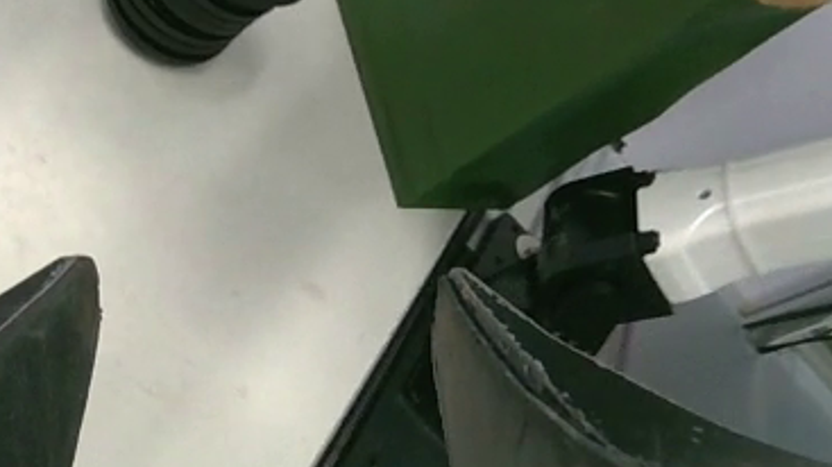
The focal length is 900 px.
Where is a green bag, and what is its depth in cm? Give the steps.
Position in the image: (495, 91)
Edge pixels: (364, 79), (737, 60)
Span in pixels = √((737 − 364)² + (79 − 60)²) = 373 px
Real span ≈ 25.3 cm
Depth = focal length × real span / span in pixels = 900 × 25.3 / 373 = 61.0 cm
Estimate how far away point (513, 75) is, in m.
0.543
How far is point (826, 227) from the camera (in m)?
0.444
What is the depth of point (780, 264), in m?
0.463
